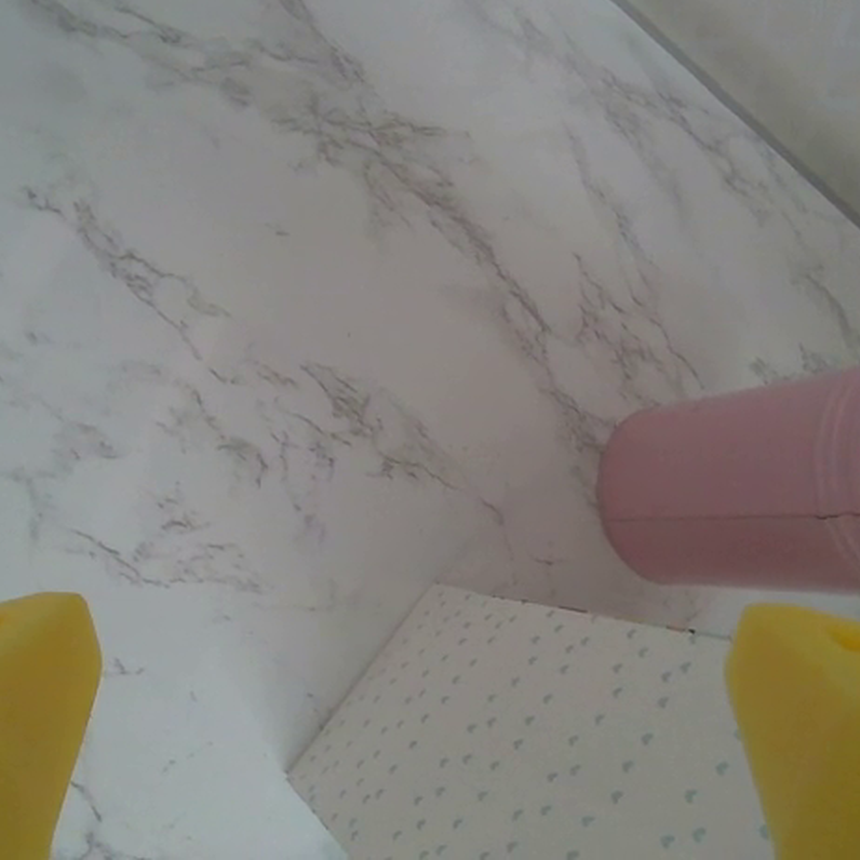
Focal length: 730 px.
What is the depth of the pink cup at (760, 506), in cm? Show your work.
Real size ≈ 9.2 cm
Edge pixels: (746, 392), (771, 586)
Apparent size = √((771 - 746)² + (586 - 392)²) = 196 px
Distance = focal length · real size / apparent size = 730 · 9.2 / 196 = 34.3 cm
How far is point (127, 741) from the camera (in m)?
0.29
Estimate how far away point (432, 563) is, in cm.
36.3
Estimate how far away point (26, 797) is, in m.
0.08
